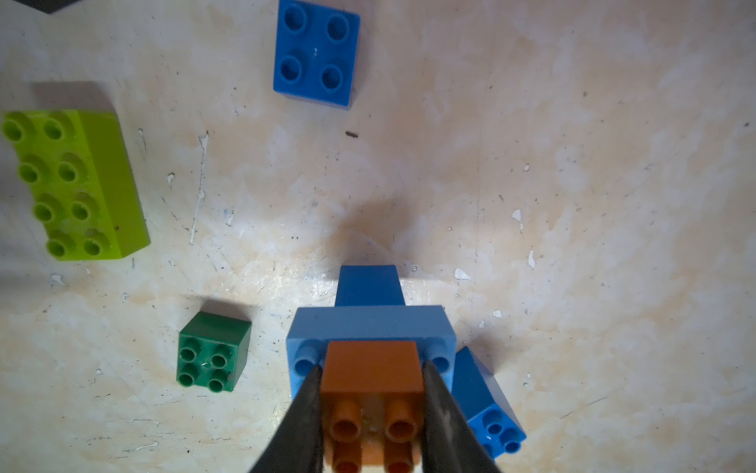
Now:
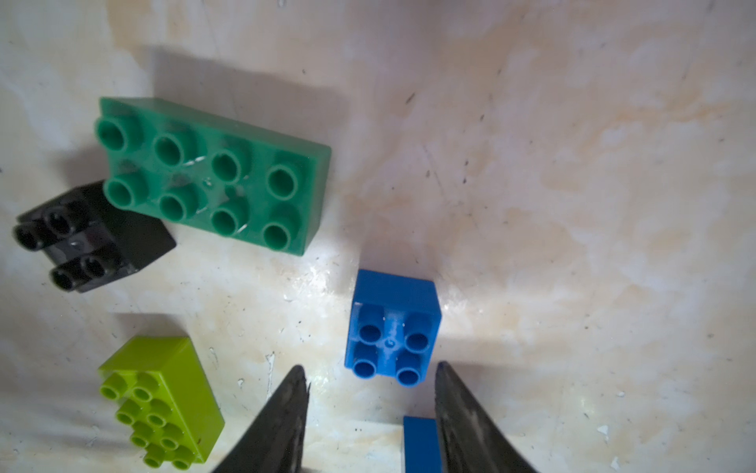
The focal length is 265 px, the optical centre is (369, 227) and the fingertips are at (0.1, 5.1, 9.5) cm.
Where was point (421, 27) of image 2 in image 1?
out of view
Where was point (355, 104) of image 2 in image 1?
out of view
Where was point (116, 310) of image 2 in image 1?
[33, 78]
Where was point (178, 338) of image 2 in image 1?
[103, 114]
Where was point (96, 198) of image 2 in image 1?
out of view
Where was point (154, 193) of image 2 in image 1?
out of view
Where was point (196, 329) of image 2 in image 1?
[124, 103]
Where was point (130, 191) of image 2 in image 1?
out of view
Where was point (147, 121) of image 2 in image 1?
out of view
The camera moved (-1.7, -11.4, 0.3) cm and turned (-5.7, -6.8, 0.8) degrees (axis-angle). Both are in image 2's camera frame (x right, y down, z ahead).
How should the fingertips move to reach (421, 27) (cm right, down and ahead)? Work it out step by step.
Match in image 1: out of view, so can't triangulate
Depth by eye ≈ 7.8 cm
Right of the camera ≈ 1.5 cm
Down from the camera ≈ -5.5 cm
Offset = (right, down, depth) - fingertips = (1.5, -5.5, 7.8) - (0.1, 5.1, 9.5) = (1.4, -10.6, -1.7) cm
Is that point where the fingertips would close? no
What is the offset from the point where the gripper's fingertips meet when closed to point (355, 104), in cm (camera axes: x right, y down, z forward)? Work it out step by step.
Match in image 1: out of view, so can't triangulate
Depth by eye ≈ 8.7 cm
Right of the camera ≈ -0.5 cm
Down from the camera ≈ -3.8 cm
Offset = (right, down, depth) - fingertips = (-0.5, -3.8, 8.7) - (0.1, 5.1, 9.5) = (-0.6, -8.9, -0.8) cm
Is that point where the fingertips would close? no
